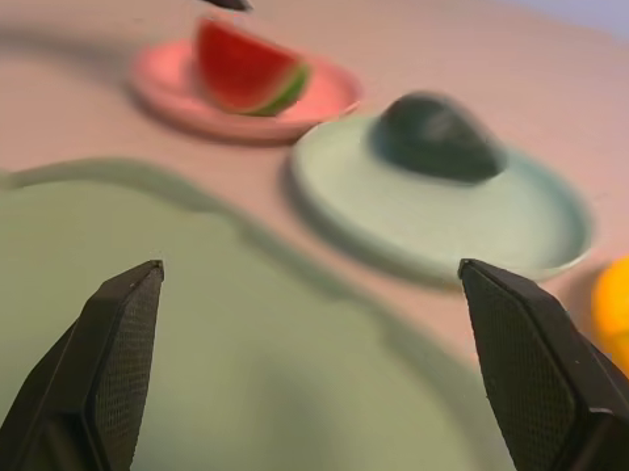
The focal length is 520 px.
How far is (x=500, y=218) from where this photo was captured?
0.344 meters

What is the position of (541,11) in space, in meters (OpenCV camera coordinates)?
(0.343, -0.340, 0.819)

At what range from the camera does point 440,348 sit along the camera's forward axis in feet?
0.819

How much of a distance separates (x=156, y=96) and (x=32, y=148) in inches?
3.90

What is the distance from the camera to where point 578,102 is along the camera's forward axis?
540 millimetres

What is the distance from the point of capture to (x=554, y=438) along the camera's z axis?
0.285 ft

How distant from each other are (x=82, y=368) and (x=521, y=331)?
80 mm

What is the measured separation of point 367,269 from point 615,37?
27.03 inches

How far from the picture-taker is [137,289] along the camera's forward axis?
0.345 ft

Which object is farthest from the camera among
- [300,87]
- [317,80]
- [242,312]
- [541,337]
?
[317,80]

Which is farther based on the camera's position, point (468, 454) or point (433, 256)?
point (433, 256)

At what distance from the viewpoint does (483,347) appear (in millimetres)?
118

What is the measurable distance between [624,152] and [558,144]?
0.057 metres

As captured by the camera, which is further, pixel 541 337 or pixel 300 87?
pixel 300 87

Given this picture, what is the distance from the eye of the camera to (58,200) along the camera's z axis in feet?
0.939

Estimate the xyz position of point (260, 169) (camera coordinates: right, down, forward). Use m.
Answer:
(-0.037, -0.045, 0.355)

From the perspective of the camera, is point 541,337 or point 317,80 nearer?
point 541,337

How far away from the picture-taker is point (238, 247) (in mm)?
285

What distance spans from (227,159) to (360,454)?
22.6 cm

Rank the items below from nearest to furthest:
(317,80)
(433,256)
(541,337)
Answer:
1. (541,337)
2. (433,256)
3. (317,80)

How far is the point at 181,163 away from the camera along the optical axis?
34.4 cm

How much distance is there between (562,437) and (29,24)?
0.592 meters

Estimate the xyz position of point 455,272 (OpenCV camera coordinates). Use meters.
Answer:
(0.071, 0.019, 0.271)
